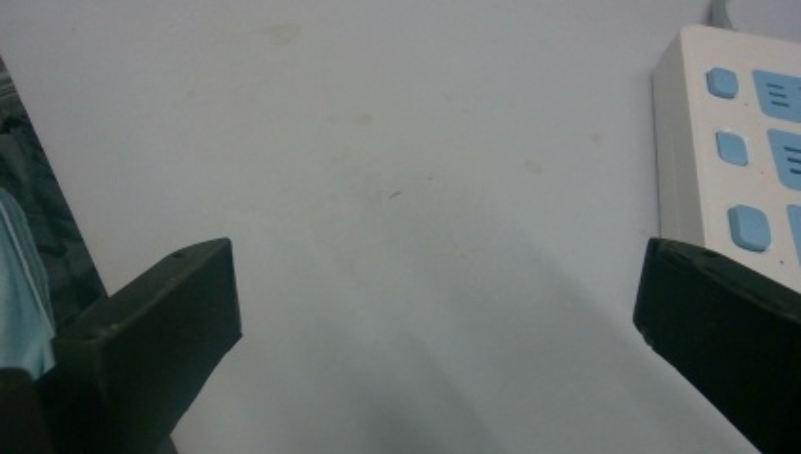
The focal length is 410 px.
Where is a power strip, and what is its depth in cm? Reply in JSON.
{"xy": [726, 74], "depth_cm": 19.6}
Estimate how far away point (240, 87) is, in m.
0.224
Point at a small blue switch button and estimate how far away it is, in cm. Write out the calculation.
Location: (749, 226)
Endpoints: (732, 227), (769, 227)
Span in pixels = 769 - 732 = 37 px
True span ≈ 1.4 cm
Distance from the camera = focal length * true span / span in pixels = 410 * 1.4 / 37 = 15.5 cm
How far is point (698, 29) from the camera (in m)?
0.220
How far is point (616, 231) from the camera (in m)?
0.185
